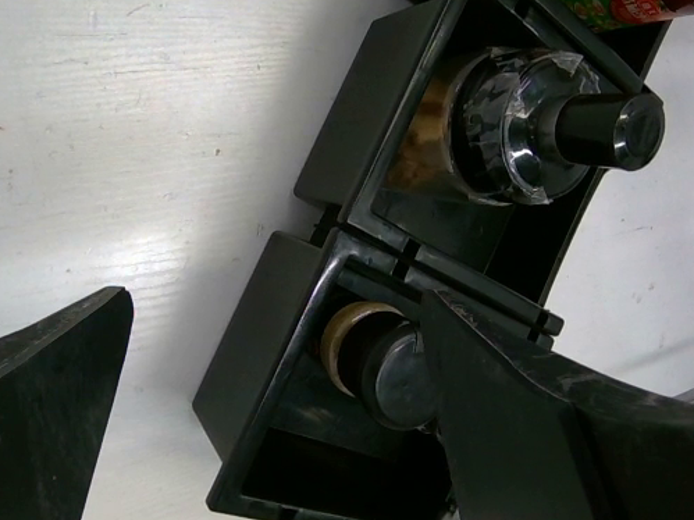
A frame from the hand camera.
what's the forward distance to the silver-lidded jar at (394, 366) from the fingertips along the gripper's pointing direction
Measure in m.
0.007 m
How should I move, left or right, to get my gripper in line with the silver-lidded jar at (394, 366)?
Right
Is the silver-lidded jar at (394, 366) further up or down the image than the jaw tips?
Down
